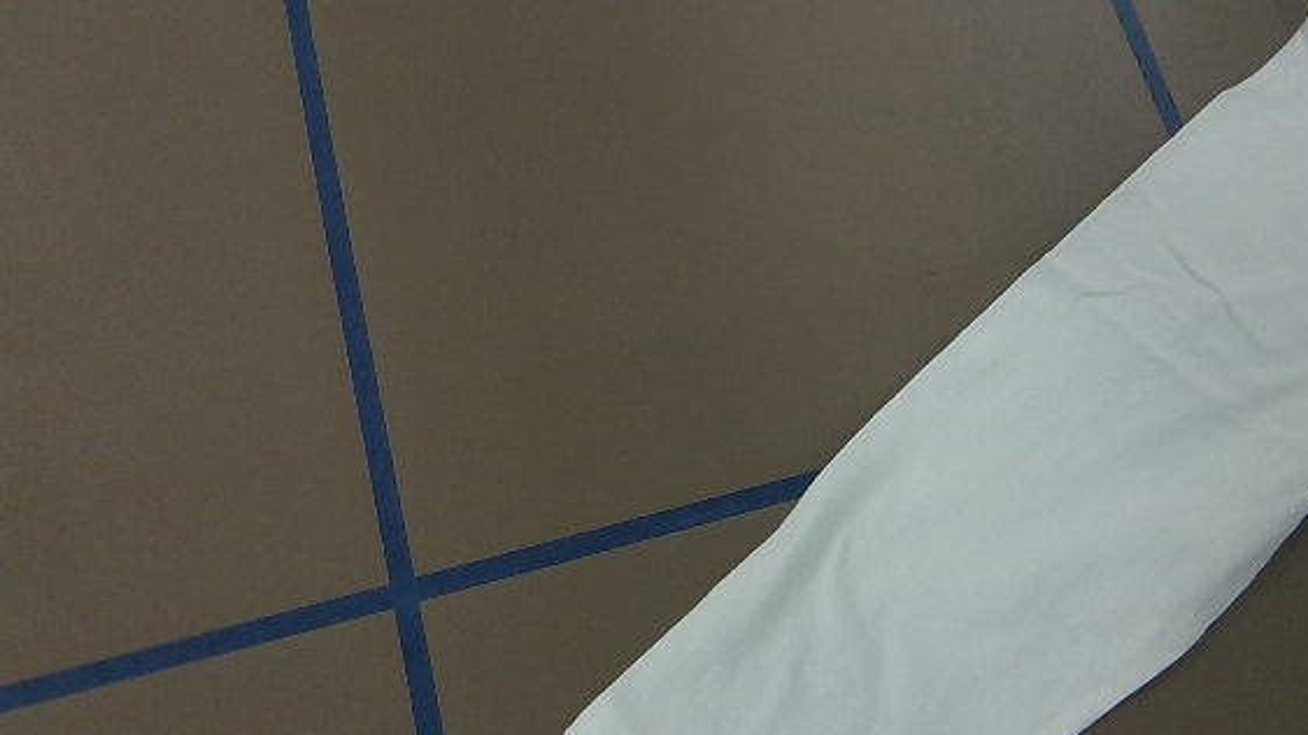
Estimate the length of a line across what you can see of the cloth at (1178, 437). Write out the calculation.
Actual size ≈ 15.8 cm
Edge pixels: (1019, 281), (1282, 539)
Size in pixels = √((1282 − 1019)² + (539 − 281)²) = 368 px
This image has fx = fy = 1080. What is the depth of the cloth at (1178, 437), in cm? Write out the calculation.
Distance = focal length × actual size / size in pixels = 1080 × 15.8 / 368 = 46.4 cm
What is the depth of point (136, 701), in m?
0.420
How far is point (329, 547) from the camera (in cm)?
44.4
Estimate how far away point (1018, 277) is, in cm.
50.5
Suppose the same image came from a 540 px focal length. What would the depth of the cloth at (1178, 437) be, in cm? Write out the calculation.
Distance = focal length × actual size / size in pixels = 540 × 15.8 / 368 = 23.2 cm
